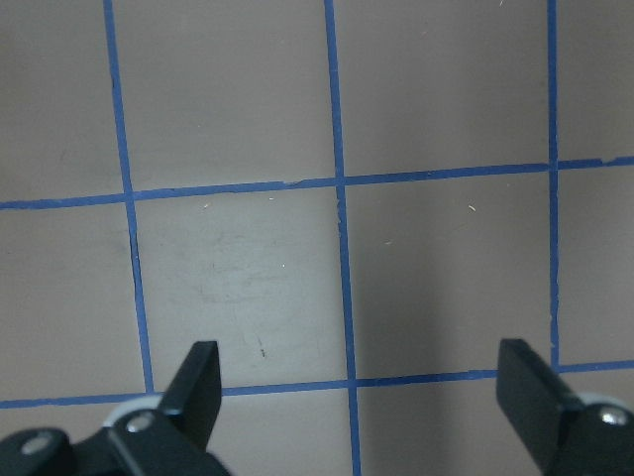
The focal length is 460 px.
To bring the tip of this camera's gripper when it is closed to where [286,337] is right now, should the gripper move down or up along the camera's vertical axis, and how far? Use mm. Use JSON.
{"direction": "down", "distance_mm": 80}

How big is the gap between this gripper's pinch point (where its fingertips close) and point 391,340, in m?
0.40

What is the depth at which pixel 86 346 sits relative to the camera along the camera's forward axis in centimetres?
54.6

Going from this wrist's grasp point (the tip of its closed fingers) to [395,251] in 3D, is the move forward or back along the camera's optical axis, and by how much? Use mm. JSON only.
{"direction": "forward", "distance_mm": 373}

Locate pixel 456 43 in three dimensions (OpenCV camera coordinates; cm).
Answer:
(14.3, -21.2, 50.6)

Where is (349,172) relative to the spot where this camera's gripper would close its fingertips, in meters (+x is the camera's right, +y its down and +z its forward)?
(0.016, -0.111, 0.363)

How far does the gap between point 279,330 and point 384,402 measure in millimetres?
152

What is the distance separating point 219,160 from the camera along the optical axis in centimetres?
52.1

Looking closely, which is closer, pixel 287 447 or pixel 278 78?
pixel 278 78

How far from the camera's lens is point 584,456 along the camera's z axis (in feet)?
0.26

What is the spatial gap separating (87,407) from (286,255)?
0.30 metres

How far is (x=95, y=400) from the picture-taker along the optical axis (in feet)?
1.81

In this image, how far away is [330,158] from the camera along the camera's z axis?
0.52 meters

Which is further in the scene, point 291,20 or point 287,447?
point 287,447

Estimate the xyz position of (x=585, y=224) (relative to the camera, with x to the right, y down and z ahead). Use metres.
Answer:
(0.298, -0.014, 0.528)

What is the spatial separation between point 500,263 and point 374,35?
0.29 m

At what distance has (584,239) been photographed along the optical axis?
0.53 m

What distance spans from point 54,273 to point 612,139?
65.3 centimetres

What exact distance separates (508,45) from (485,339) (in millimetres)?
333

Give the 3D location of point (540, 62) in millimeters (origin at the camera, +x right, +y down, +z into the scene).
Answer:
(237, -191, 508)

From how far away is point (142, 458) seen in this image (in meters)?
0.09

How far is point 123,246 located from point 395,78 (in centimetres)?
36.2

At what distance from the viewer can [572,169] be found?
0.52 metres

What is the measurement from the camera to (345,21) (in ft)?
1.66

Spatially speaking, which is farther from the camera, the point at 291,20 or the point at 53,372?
the point at 53,372
